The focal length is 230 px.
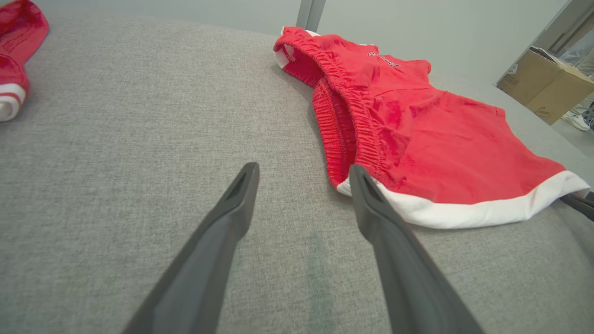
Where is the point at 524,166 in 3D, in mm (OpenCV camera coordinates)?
(250, 6, 234)

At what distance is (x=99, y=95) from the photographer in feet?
0.508

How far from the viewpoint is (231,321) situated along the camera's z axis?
9.9cm

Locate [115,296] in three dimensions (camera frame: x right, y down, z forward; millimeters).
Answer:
(-77, 58, 92)

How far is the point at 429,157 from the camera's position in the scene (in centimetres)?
19.4

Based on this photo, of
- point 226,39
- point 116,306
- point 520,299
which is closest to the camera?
point 116,306

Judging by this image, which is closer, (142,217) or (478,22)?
(142,217)

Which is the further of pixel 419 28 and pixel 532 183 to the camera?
pixel 419 28

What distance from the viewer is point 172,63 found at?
0.204 metres

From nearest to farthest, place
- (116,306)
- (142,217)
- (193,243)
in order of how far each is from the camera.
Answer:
(193,243) < (116,306) < (142,217)

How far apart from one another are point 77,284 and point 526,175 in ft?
1.191

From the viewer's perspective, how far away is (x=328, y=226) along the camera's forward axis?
14.0cm

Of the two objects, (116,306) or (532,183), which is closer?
(116,306)

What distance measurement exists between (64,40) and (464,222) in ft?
1.205

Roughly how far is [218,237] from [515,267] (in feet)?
0.713

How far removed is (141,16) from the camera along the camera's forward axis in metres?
0.259

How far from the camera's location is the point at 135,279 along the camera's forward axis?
98 mm

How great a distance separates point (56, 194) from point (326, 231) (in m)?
0.145

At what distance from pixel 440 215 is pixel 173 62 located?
0.834 ft

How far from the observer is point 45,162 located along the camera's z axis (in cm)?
11.6

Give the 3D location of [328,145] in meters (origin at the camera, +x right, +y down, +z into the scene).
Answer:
(0.025, -0.011, 0.171)

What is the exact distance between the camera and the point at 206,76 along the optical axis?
204mm

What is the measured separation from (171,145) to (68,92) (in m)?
0.088
